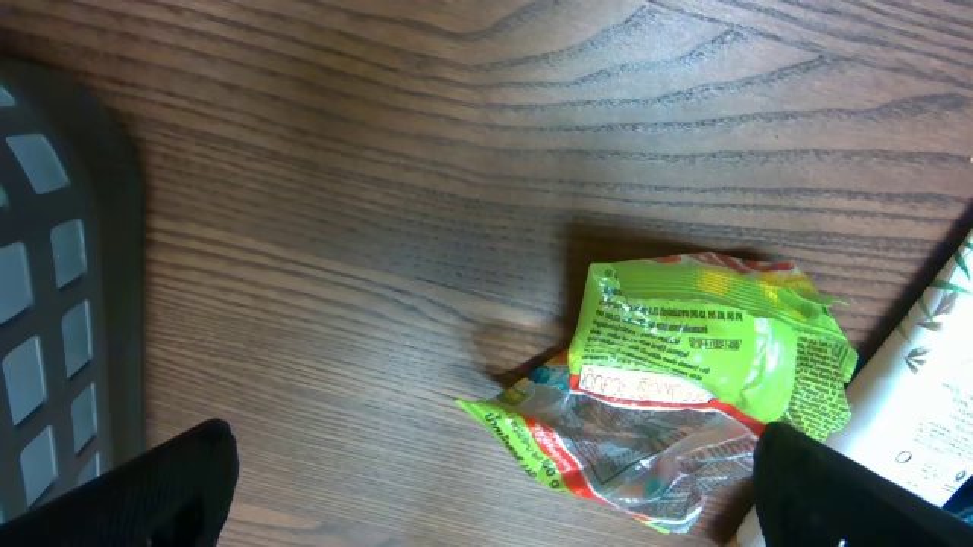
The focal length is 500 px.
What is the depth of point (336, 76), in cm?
18.4
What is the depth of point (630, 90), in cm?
17.9
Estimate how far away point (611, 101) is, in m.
0.181
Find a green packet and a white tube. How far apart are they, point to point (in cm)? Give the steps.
Green packet: at (707, 335), depth ≈ 15.8 cm
White tube: at (906, 435), depth ≈ 20.1 cm
Offset in the image plane ≈ 11.3 cm
Depth offset = 20.1 − 15.8 = 4.3 cm
Straight-line distance = √(offset in the image plane² + depth offset²) = √(11.3² + 4.3²) = 12.1 cm
